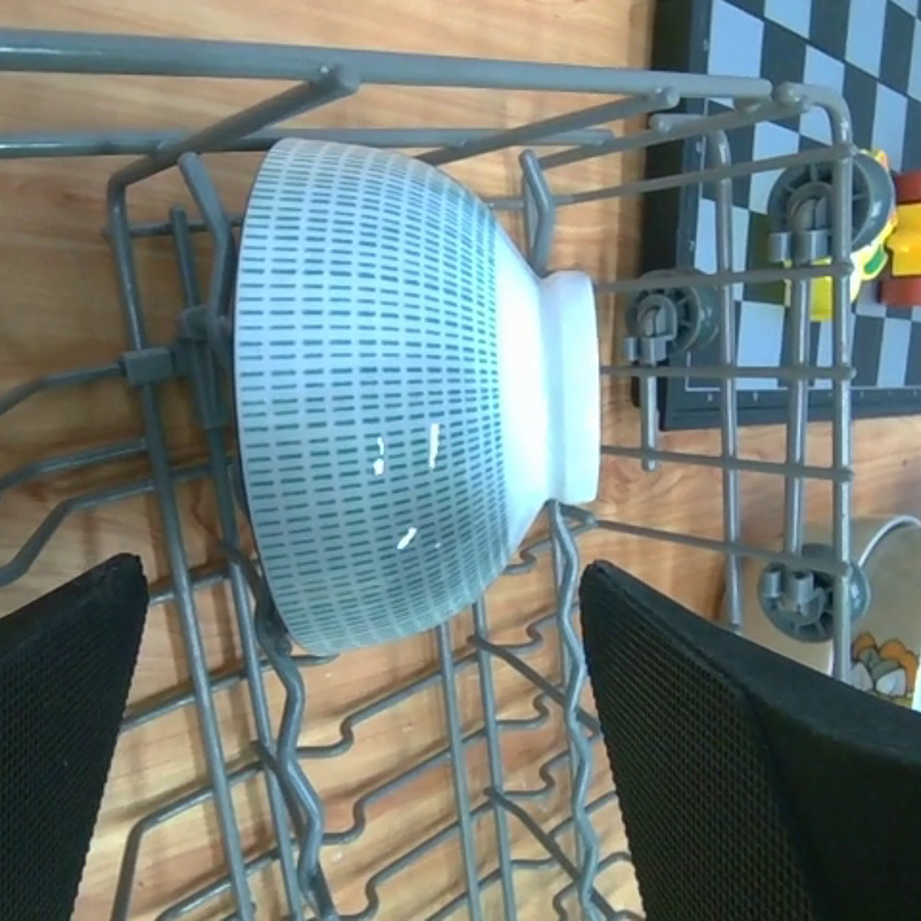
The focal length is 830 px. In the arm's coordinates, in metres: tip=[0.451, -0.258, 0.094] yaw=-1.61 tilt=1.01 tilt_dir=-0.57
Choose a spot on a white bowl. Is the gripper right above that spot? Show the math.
White bowl: at (417, 392)
Going straight down, the gripper lands at: (357, 572)
Gap right in the image ~ 0.002 m
Gap up in the image ~ 0.032 m
Image right, in the arm's axes = (cos(yaw), sin(yaw)) = (cos(-1.61), sin(-1.61)) = (-0.039, -0.999)
Image up, in the arm's axes = (-sin(yaw), cos(yaw)) = (0.999, -0.039)
Move = gap right * image right + gap up * image up = 0.002 * (-0.039, -0.999) + 0.032 * (0.999, -0.039) = (0.032, -0.003) m
Target = tip + move = (0.451, -0.258) + (0.032, -0.003) = (0.483, -0.261) m
Length of the move = sqrt(0.032**2 + (-0.003)**2) = 0.032 m
Lined up (within 0.02 m)? 0.032 >= 0.02, so no
